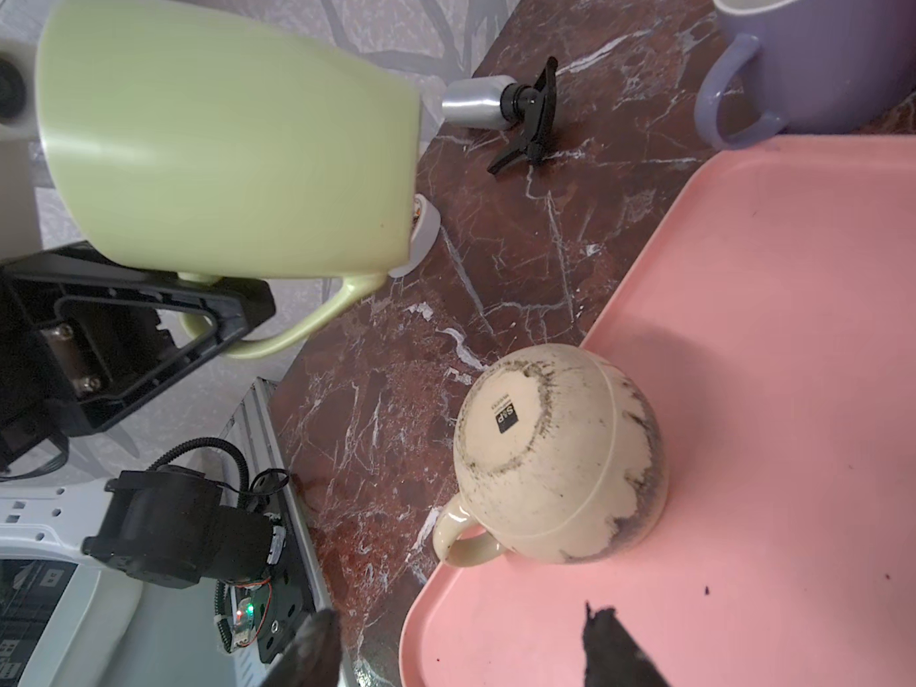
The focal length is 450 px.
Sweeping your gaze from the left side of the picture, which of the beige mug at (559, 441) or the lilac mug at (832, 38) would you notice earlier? the beige mug
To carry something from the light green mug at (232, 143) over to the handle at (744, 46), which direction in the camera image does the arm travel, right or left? right
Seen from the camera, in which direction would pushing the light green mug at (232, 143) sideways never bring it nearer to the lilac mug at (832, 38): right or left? left
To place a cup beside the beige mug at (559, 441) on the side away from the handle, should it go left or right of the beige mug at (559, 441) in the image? left
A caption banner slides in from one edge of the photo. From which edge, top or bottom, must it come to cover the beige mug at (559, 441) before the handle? bottom
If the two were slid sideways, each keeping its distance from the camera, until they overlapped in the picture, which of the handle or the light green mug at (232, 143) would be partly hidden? the handle
